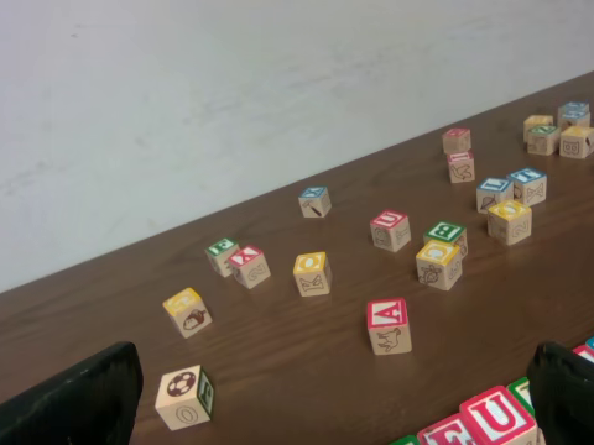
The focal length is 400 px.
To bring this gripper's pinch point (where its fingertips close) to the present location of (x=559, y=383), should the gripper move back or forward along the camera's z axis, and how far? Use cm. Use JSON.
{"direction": "back", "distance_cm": 2.1}

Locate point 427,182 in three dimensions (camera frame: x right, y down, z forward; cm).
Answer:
(17.5, -5.4, 52.5)

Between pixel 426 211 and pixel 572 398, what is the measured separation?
0.412 meters

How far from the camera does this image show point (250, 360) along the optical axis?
342 mm

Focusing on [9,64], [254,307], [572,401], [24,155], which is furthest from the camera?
[24,155]

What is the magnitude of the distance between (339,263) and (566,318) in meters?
0.212

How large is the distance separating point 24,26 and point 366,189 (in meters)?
0.447

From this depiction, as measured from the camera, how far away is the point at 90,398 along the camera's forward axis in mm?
83

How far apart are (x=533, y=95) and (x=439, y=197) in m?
0.393

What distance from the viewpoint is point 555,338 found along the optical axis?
0.897ft

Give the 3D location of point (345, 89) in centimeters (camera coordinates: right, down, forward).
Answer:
(7.6, -20.3, 61.0)

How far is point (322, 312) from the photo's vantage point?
368 mm

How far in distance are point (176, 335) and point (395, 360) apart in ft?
0.704

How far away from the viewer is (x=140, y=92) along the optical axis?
0.534 metres

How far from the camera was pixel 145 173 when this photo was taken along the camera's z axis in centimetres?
57.6

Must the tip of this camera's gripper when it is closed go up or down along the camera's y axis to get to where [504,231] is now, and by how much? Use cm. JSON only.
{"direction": "up", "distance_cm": 2.5}

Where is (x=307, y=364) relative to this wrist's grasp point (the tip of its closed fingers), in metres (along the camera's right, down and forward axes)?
(0.002, 0.079, 0.225)

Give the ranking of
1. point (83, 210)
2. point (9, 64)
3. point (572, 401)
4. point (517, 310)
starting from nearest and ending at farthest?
point (572, 401)
point (517, 310)
point (9, 64)
point (83, 210)

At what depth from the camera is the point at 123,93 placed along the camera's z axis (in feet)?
1.736

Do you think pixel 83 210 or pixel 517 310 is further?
pixel 83 210

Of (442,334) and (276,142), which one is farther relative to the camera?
(276,142)

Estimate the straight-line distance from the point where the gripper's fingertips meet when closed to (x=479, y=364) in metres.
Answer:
0.228

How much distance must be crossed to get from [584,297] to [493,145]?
0.329 metres

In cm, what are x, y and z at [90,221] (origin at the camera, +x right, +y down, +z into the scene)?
(-28.4, -0.1, 58.0)

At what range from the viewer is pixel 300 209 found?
557mm

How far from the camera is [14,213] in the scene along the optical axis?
0.549 metres

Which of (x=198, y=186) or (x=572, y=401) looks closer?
(x=572, y=401)
